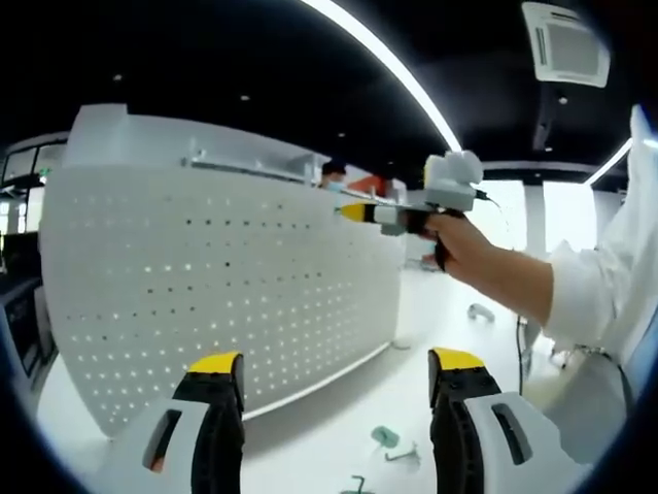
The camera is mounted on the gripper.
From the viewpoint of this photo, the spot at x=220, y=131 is 2.31 m away.
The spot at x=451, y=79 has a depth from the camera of 1.73 m.
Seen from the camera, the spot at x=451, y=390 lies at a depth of 0.06 m.
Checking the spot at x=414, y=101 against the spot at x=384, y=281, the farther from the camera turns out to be the spot at x=414, y=101.
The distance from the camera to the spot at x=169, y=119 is 1.79 m.
